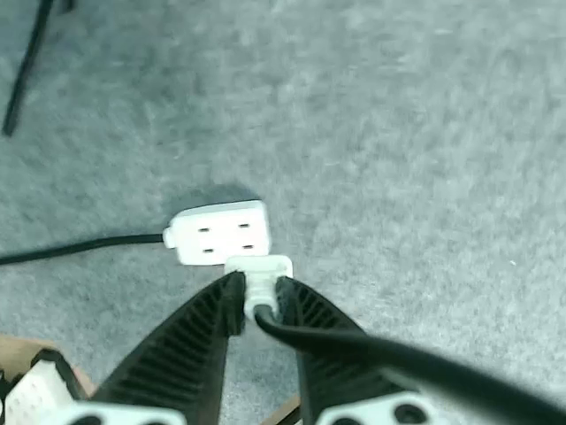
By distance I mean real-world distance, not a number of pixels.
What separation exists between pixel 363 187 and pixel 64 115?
6.51 inches

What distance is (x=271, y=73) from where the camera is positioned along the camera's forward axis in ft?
0.671

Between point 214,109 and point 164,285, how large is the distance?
108 millimetres

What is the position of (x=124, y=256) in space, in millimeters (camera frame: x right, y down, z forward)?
(-98, 26, 235)

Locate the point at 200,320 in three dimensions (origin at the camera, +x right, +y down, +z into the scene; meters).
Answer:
(-0.024, 0.028, 0.104)

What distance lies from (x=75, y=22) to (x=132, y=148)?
66 millimetres

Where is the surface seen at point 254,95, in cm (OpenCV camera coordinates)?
(-1.9, -6.1, 20.8)

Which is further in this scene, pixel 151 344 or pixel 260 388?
pixel 260 388

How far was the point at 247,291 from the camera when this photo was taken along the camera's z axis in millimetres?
125

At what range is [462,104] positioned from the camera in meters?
0.205

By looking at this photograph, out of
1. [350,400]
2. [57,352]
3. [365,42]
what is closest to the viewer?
[350,400]

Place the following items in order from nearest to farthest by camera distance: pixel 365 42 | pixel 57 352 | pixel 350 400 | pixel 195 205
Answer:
pixel 350 400, pixel 365 42, pixel 195 205, pixel 57 352

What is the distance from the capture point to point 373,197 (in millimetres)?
221

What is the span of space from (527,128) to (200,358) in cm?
19.9

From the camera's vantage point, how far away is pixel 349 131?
21.1 cm

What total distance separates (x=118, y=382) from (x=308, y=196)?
0.502 feet

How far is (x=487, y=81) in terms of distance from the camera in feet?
0.664

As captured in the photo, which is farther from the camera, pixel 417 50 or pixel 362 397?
pixel 417 50

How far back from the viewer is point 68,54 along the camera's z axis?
20.4 centimetres

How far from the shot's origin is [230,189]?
0.222m

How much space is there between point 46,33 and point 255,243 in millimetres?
150

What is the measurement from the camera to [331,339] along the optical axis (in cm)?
9.3

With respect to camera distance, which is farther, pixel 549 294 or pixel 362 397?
pixel 549 294
